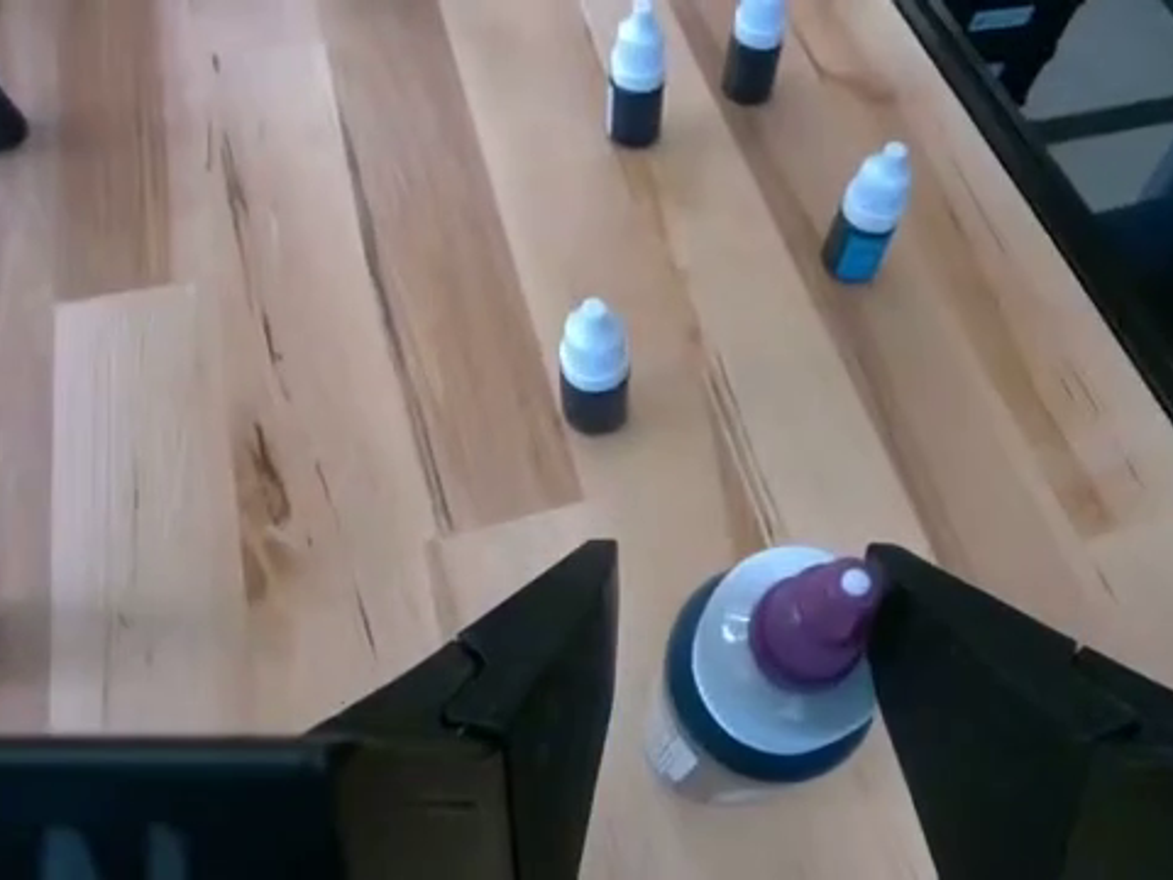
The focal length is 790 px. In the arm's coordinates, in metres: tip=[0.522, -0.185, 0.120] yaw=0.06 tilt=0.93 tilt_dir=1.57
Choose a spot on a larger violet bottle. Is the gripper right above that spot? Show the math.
Larger violet bottle: pixel (756, 685)
Where the gripper would land: (755, 588)
Gap right in the image ≈ 0.000 m
Gap up in the image ≈ -0.011 m
Image right, in the arm's axes = (cos(yaw), sin(yaw)) = (cos(0.06), sin(0.06)) = (0.998, 0.060)
Image up, in the arm's axes = (-sin(yaw), cos(yaw)) = (-0.060, 0.998)
Move = gap right * image right + gap up * image up = 0.000 * (0.998, 0.060) + (-0.011) * (-0.060, 0.998) = (0.001, -0.011) m
Goal = tip + move = (0.522, -0.185) + (0.001, -0.011) = (0.523, -0.196) m
Length of the move = sqrt(0.001^2 + (-0.011)^2) = 0.011 m
Lined up (within 0.02 m)? 0.011 < 0.02, so yes
